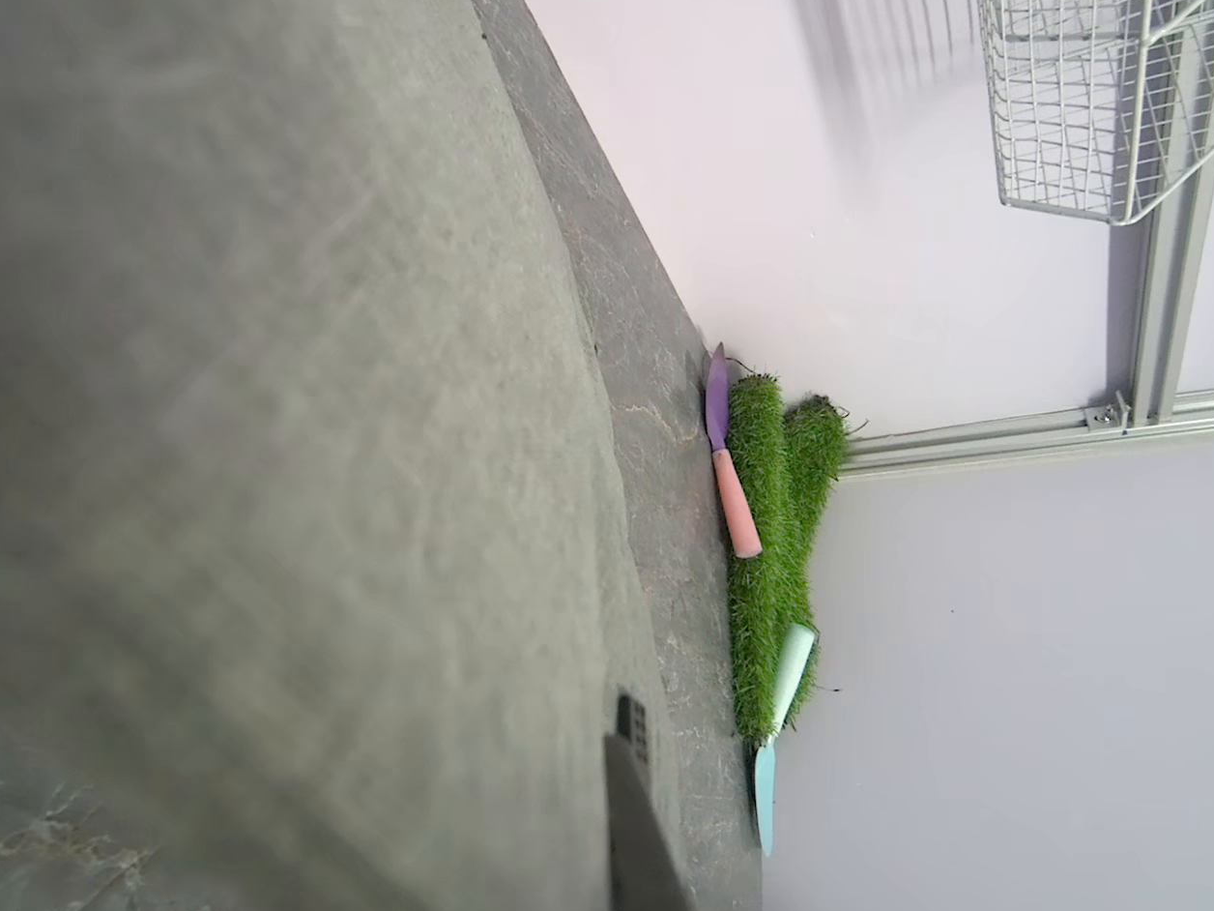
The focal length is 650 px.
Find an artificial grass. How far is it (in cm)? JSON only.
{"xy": [764, 586], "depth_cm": 63.6}
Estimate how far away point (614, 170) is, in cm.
58.0
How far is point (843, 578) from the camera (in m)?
0.79
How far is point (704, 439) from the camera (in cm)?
66.1
